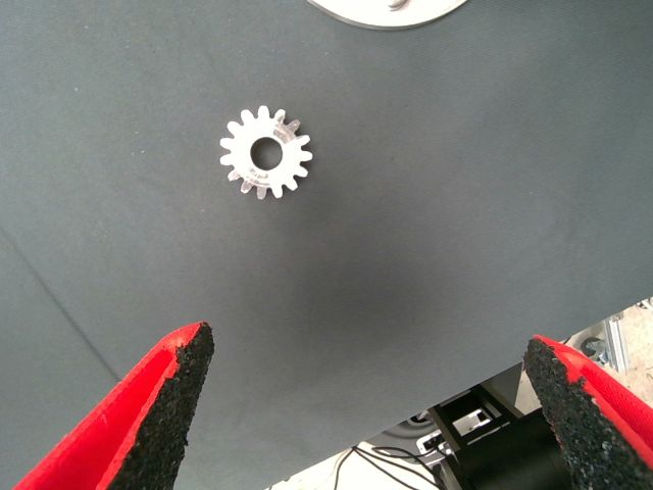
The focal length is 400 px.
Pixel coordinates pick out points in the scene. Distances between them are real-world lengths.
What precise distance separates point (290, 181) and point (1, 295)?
0.530 feet

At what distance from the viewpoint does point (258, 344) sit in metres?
0.23

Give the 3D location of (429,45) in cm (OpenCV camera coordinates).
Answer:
(4.9, -10.4, 20.0)

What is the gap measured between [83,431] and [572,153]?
0.839ft

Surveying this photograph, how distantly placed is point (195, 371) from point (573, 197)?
23.4 centimetres

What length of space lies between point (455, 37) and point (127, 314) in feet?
0.74

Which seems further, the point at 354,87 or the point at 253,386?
the point at 253,386

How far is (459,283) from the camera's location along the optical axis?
0.24 metres

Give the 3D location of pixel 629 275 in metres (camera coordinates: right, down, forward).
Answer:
(0.190, 0.017, 0.252)

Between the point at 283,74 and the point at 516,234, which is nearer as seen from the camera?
the point at 283,74

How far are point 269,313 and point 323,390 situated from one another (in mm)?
61

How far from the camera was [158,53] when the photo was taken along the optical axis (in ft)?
0.60

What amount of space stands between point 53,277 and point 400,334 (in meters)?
0.19

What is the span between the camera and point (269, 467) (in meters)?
0.25

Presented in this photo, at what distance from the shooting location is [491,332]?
248mm

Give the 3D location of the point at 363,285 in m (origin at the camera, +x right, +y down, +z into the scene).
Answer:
(0.017, 0.021, 0.228)

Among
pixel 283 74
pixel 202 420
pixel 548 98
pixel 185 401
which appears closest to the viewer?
pixel 185 401

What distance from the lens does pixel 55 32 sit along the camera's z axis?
17.6 cm

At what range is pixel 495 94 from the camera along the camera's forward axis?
211mm

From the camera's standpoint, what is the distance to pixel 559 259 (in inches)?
9.54

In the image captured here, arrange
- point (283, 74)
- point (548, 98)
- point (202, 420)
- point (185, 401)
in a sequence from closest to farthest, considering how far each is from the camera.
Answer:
point (185, 401), point (283, 74), point (548, 98), point (202, 420)

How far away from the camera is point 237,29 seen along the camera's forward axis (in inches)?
7.32

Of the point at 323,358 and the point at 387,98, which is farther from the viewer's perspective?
the point at 323,358
